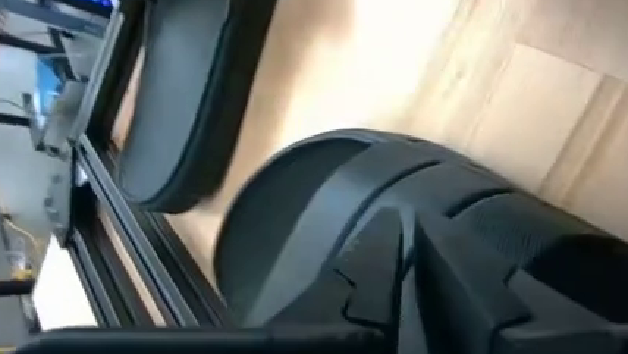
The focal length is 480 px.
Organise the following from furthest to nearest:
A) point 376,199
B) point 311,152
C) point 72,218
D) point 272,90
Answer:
point 72,218
point 272,90
point 311,152
point 376,199

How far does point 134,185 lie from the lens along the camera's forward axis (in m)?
0.278

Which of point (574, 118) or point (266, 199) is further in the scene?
point (266, 199)

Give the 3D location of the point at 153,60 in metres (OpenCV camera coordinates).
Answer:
(-0.094, -0.069, 0.289)

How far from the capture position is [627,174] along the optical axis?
12.5 cm

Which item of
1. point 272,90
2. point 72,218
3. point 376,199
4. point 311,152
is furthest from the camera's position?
point 72,218

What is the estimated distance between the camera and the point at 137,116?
29.1cm

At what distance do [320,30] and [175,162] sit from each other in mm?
101

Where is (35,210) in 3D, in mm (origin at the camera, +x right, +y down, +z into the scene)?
(-1550, 183, 2880)

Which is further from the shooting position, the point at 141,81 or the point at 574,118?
the point at 141,81

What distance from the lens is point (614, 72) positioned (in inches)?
5.07

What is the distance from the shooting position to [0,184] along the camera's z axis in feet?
11.057

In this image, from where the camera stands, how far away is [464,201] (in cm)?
11.1

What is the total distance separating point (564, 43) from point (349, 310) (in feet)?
0.404

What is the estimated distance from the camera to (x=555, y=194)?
13.9 centimetres

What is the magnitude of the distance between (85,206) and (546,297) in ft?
1.215

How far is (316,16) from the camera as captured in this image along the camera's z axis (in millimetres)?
228

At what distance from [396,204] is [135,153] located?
0.206 metres

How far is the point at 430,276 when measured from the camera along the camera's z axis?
8.7 centimetres

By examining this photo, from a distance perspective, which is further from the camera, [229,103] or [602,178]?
[229,103]

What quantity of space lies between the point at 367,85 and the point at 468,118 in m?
0.052

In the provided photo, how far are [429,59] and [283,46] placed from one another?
91mm

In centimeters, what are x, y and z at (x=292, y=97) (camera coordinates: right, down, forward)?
(-1.0, -3.9, 23.4)
